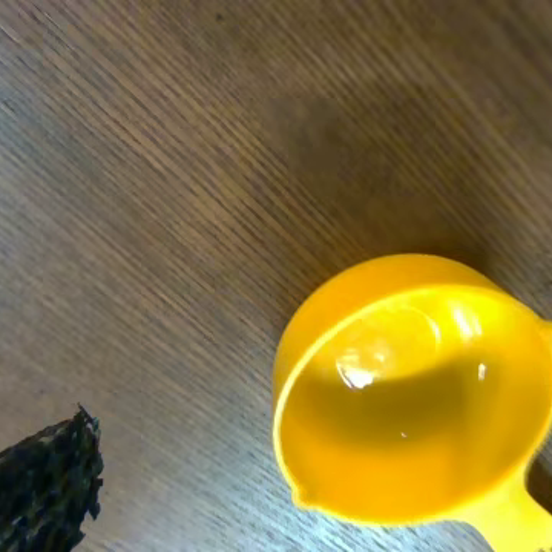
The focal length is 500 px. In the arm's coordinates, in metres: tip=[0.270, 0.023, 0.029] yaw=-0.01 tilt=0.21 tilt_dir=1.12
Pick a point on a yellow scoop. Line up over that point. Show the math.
Yellow scoop: at (417, 370)
Spot straight below the gripper: (321, 364)
Gap right in the picture ≈ 0.026 m
Gap up in the picture ≈ -0.002 m
Picture right, in the arm's axes = (cos(yaw), sin(yaw)) = (cos(-0.01), sin(-0.01)) = (1.000, -0.010)
Picture up, in the arm's axes = (-sin(yaw), cos(yaw)) = (0.010, 1.000)
Move = gap right × picture right + gap up × picture up = 0.026 × (1.000, -0.010) + (-0.002) × (0.010, 1.000) = (0.026, -0.002) m
New position = tip + move = (0.270, 0.023) + (0.026, -0.002) = (0.296, 0.021) m
Length of the move = √(0.026² + (-0.002)²) = 0.026 m
Lined up before moving (within 0.02 m)? 0.026 ≥ 0.02, so no
